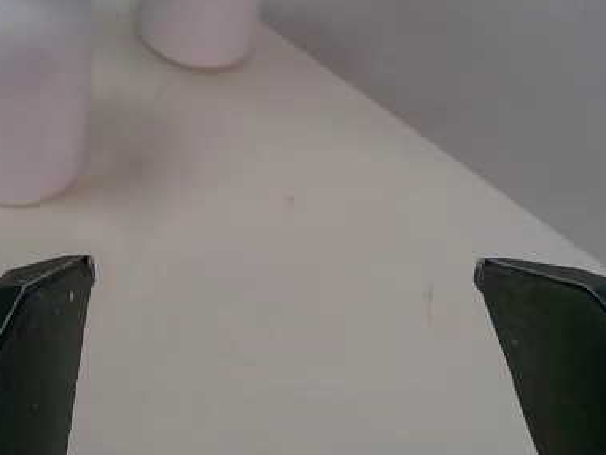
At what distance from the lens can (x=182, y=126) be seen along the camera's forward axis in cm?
38.9

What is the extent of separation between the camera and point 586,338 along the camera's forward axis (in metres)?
0.080

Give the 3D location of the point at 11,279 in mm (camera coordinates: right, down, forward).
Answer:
(-39, 7, 80)

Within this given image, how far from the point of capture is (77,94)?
285 mm

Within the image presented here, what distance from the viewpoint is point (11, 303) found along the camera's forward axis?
7.1 cm

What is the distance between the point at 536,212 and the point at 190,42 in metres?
0.265

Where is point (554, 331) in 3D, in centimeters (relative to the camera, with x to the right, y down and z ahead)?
(3.3, 1.4, 8.7)

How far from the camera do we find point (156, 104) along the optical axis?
1.291ft

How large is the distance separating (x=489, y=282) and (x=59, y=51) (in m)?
0.216

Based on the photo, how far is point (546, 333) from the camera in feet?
0.291

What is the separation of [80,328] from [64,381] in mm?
12

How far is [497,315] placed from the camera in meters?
0.103

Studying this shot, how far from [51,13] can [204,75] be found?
0.187 m

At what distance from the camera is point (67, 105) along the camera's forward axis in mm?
282

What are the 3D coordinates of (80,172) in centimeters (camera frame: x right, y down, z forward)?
(-12.5, -3.1, 34.2)

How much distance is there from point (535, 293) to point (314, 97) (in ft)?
1.234

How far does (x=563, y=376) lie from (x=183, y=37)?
35.4 centimetres

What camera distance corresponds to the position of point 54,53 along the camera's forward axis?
0.252 m
